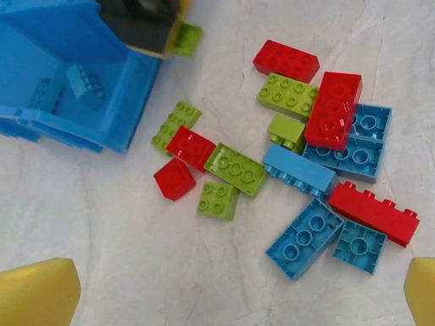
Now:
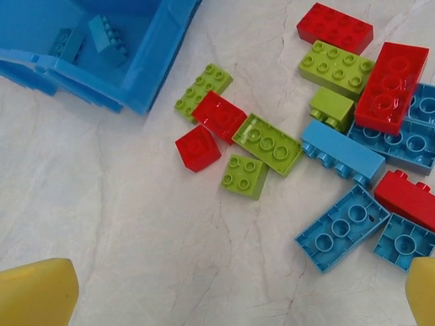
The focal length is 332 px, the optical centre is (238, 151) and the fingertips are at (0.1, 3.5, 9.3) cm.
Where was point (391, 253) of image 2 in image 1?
[350, 255]
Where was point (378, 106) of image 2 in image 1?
[324, 127]
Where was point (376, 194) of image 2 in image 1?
[330, 204]
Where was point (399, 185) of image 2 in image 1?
[349, 195]
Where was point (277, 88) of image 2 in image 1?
[241, 118]
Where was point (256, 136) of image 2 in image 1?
[226, 163]
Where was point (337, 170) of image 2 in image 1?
[297, 187]
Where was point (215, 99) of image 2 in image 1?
[186, 133]
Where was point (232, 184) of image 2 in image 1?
[207, 209]
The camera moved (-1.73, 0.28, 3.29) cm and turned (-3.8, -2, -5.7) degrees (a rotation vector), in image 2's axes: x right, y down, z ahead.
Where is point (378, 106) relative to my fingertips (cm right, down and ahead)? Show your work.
In image 1: (324, 127)
Lens distortion: small
Corrected for the turn = (324, 127) rotated by (3.8, 2, 5.7) degrees = (340, 114)
Disparity in x = 340 - 378 = -38 px
Pixels from centre = 340 - 238 = 102 px
Depth = (focal length × move right - pixels from centre × move ahead) / disparity = (332 × (-1.73) - 102 × 3.29) / (-38) = (-574.36 - 335.58) / (-38) = -909.94 / (-38) = 23.9 cm
Right of the camera = (x - centre x) × depth / focal length = (378 - 238) × 23.9 / 332 = 10.1 cm
Down from the camera = (y - centre y) × depth / focal length = (106 - 151) × 23.9 / 332 = -3.2 cm
Offset = (right, down, depth) - fingertips = (10.1, -3.2, 23.9) - (0.1, 3.5, 9.3) = (10.0, -6.7, 14.6) cm
Would the fingertips close on that exact spot? no
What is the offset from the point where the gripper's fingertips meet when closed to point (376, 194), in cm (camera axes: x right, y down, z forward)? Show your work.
In image 1: (330, 204)
Lens distortion: small
Corrected for the turn = (330, 204) rotated by (3.8, 2, 5.7) degrees = (337, 191)
Disparity in x = 337 - 376 = -39 px
Pixels from centre = 337 - 238 = 99 px
Depth = (focal length × move right - pixels from centre × move ahead) / disparity = (332 × (-1.73) - 99 × 3.29) / (-39) = (-574.36 - 325.71) / (-39) = -900.07 / (-39) = 23.1 cm
Right of the camera = (x - centre x) × depth / focal length = (376 - 238) × 23.1 / 332 = 9.6 cm
Down from the camera = (y - centre y) × depth / focal length = (194 - 151) × 23.1 / 332 = 3.0 cm
Offset = (right, down, depth) - fingertips = (9.6, 3.0, 23.1) - (0.1, 3.5, 9.3) = (9.5, -0.5, 13.8) cm
Would the fingertips close on that exact spot? no
